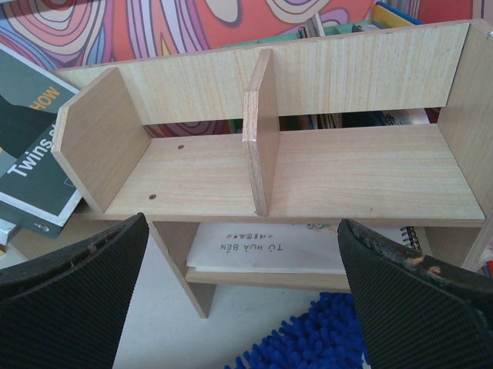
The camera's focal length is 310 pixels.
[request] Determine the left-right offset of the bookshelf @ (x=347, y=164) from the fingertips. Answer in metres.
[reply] It's 0.108 metres right.
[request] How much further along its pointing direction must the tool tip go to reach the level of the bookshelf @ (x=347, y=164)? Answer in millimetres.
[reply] 145 millimetres in the pointing direction.
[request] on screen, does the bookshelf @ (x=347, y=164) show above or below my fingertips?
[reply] The bookshelf @ (x=347, y=164) appears above the fingertips in the image.
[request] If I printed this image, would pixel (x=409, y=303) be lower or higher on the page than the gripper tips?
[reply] In the image, pixel (x=409, y=303) appears lower than the gripper tips.
